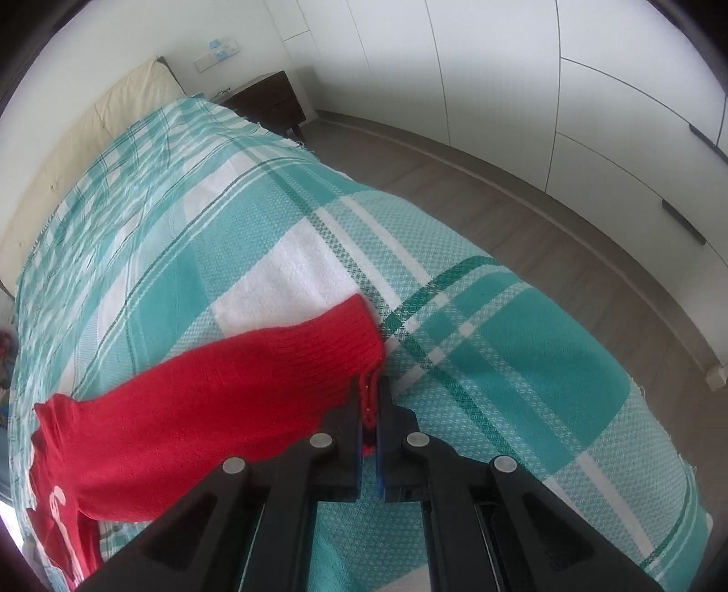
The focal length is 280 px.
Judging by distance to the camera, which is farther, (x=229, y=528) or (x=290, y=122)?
(x=290, y=122)

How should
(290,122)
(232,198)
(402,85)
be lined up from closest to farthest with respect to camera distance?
(232,198), (402,85), (290,122)

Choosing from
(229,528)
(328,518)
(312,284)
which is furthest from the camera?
(312,284)

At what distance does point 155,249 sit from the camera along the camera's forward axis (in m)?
0.204

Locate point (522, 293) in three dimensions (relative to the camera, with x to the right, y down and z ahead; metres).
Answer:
(0.066, -0.008, 0.107)

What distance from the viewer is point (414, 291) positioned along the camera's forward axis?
0.113m

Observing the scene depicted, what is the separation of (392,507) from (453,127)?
3.423ft

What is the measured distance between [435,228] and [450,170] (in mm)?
981

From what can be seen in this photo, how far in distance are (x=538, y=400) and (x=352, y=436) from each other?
0.069 metres

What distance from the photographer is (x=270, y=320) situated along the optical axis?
0.129 metres

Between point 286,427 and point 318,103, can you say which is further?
point 318,103

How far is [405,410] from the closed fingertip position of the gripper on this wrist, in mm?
43

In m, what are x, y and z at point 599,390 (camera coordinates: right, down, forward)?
(0.093, 0.031, 0.081)

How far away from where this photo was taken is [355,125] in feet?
4.146

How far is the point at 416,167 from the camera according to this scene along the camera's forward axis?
990mm

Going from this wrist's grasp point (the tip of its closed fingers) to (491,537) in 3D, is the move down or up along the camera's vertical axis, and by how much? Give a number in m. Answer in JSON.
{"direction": "down", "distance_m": 0.021}

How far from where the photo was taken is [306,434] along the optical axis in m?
0.104

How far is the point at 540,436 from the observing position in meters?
0.082

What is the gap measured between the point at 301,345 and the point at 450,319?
6.2 cm

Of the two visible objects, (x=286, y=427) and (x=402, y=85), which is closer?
(x=286, y=427)

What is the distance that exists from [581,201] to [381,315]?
79.0 centimetres

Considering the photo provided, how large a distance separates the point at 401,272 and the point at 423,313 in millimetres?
21

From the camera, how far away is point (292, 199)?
0.156 m

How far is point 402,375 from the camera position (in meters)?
0.106

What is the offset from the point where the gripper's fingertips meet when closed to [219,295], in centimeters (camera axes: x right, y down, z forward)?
(-8.7, -4.6, 1.6)

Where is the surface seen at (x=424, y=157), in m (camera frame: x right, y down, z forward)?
(0.233, -0.635, 1.008)

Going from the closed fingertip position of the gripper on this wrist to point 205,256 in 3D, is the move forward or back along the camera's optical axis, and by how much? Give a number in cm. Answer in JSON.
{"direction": "forward", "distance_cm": 3.6}
